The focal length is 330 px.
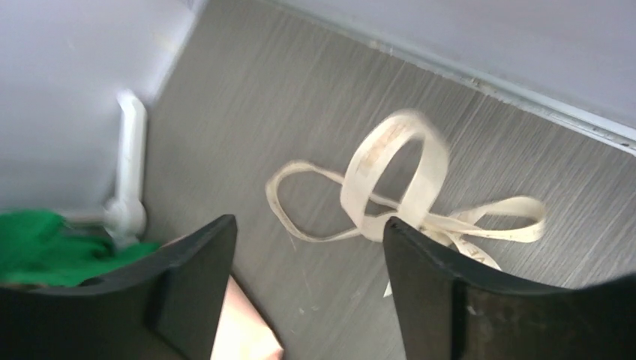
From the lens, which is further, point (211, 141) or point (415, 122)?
point (211, 141)

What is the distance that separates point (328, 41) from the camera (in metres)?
0.384

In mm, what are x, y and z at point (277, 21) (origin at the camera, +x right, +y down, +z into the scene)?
(-48, -211, 418)

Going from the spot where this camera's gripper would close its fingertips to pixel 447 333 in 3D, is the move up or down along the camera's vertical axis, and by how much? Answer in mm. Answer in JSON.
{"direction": "down", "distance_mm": 19}

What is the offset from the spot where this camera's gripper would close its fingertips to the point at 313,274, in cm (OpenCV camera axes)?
(0.2, 8.2, 21.0)

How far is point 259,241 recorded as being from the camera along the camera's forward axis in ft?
1.285

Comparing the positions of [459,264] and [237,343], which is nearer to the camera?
[459,264]

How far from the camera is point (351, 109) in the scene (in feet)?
1.188

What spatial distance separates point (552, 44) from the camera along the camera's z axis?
0.795 ft

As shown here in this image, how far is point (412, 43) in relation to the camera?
0.341m

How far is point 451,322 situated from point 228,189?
371mm

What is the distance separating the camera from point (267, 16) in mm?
425

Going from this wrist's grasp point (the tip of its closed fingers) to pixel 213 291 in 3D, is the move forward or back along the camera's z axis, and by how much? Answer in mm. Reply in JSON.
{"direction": "back", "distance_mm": 33}

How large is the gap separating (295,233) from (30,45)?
15.00 inches

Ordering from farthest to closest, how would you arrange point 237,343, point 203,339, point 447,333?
point 237,343, point 203,339, point 447,333

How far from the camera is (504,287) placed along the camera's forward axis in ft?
0.215

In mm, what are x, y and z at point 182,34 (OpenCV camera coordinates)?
(-202, -229, 495)

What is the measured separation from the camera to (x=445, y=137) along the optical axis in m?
0.318

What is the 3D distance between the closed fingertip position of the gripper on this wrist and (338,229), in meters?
0.208

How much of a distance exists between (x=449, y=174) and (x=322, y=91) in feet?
0.558

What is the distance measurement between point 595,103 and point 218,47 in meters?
0.431

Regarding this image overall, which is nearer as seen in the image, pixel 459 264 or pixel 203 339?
pixel 459 264

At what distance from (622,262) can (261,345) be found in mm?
341

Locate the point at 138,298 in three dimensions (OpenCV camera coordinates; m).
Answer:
(-0.037, 0.024, 0.068)

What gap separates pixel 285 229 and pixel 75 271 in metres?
0.211

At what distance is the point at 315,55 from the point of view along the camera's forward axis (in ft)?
1.275

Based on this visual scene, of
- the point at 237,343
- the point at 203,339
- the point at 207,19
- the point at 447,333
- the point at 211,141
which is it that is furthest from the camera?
the point at 207,19
